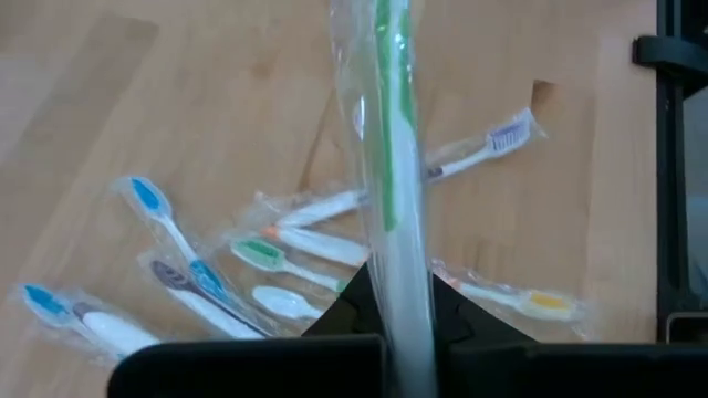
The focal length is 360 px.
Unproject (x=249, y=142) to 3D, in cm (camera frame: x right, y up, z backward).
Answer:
(-7.2, 4.1, -23.9)

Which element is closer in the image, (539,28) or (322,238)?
(322,238)

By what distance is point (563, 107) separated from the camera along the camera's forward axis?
0.845 ft

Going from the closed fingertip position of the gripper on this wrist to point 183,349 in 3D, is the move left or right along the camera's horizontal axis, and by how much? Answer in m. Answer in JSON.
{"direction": "left", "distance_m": 0.028}

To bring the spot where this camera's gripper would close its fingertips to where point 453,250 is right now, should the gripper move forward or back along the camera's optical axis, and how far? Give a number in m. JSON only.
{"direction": "forward", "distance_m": 0.110}

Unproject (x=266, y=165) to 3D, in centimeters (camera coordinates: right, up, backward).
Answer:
(-5.9, 2.4, -23.4)

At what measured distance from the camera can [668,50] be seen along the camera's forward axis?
0.875 ft

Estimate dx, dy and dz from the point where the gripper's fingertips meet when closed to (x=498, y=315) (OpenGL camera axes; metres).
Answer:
(0.071, -0.046, -0.096)

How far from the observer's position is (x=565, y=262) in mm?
220

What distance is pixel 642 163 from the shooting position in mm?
245

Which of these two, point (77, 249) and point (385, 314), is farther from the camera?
point (77, 249)

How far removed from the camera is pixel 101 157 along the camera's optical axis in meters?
0.23

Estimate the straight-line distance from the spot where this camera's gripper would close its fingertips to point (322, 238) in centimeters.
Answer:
10.4

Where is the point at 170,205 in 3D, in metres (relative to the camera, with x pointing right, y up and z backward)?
(-0.116, -0.001, -0.222)

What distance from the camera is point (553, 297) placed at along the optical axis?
0.21m

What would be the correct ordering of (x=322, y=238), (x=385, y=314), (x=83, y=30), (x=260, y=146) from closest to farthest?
(x=385, y=314) < (x=322, y=238) < (x=260, y=146) < (x=83, y=30)

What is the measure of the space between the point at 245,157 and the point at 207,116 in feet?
0.14

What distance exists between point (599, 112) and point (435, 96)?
0.12 m

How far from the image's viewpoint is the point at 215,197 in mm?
226

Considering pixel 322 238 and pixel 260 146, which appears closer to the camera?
pixel 322 238

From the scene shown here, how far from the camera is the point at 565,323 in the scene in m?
0.21

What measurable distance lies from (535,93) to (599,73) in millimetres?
56

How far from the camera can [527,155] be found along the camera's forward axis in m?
0.24

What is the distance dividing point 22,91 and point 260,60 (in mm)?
163

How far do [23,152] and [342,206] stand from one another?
21.1 centimetres

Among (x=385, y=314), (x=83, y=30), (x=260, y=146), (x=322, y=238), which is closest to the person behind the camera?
(x=385, y=314)

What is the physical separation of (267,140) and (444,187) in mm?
121
